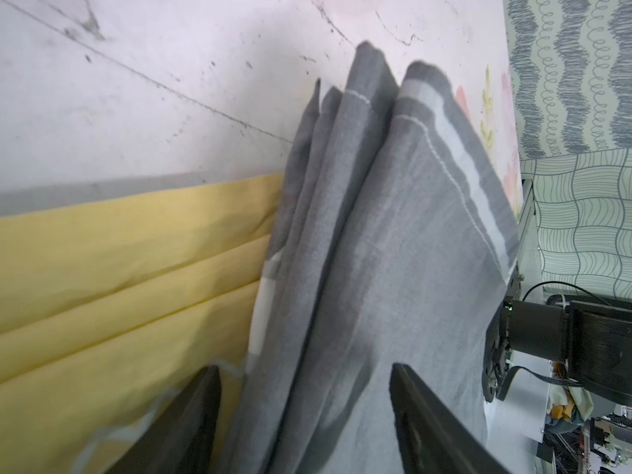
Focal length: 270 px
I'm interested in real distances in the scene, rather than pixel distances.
Operator: For the log: distance between point 476,407 and point 500,363?
Robot: 11.8 cm
Operator: For the log: distance between point 561,352 and point 119,167?
Robot: 44.3 cm
Operator: For the log: distance between point 471,90 and point 13,41?
Robot: 34.6 cm
Operator: what depth is point 500,363 at
Robot: 34.4 cm
